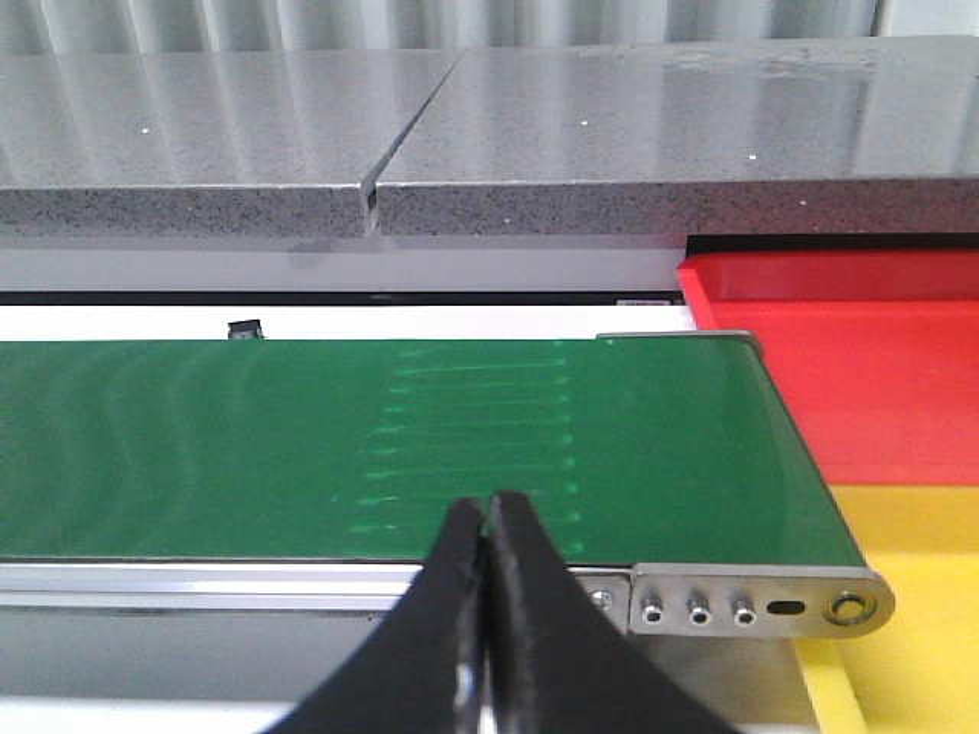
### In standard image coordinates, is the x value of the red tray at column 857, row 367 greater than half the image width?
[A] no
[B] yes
[B] yes

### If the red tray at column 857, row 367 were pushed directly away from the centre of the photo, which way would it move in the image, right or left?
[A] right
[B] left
[A] right

